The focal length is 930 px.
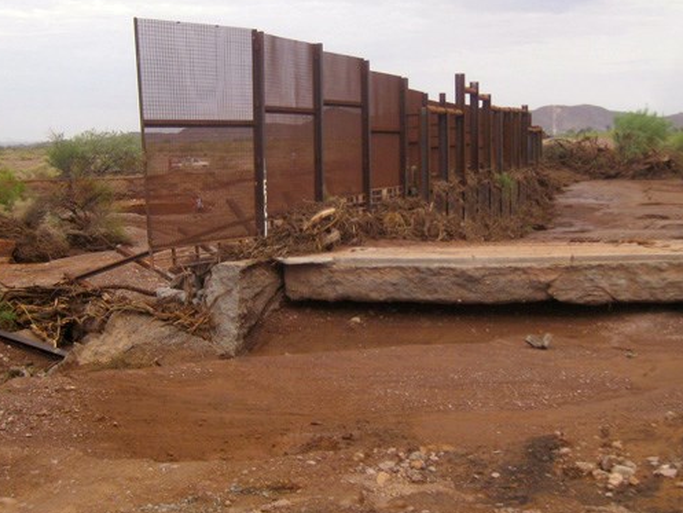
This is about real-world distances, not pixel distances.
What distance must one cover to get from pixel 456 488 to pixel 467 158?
46.7 feet

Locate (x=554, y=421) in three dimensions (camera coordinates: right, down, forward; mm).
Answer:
(1334, 1032, 5845)

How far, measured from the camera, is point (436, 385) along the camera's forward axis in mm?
6671

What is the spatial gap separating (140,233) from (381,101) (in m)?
10.4

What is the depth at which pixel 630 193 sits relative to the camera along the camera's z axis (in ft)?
107

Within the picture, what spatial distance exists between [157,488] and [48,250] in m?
13.9

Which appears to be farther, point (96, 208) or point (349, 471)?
point (96, 208)

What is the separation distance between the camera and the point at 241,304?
7754mm

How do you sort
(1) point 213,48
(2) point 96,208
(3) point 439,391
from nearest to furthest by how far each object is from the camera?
(3) point 439,391, (1) point 213,48, (2) point 96,208

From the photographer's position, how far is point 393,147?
1262 centimetres

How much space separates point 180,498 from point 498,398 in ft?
8.17

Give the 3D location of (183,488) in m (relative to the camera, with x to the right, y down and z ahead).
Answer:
(-0.82, 1.20, 4.93)

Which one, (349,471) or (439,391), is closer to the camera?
(349,471)

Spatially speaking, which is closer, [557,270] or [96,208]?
[557,270]

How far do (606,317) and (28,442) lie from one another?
199 inches

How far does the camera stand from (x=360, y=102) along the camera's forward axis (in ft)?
37.0

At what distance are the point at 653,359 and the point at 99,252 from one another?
43.6 ft

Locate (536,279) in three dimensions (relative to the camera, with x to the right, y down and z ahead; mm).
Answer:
(1737, 208, 8268)

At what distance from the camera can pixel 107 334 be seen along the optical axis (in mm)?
7989

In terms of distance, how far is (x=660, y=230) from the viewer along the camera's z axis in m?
18.8

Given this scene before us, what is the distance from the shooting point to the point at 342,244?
9382 millimetres

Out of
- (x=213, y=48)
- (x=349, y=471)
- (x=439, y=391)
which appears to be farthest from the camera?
(x=213, y=48)

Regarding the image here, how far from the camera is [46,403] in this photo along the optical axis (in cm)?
631
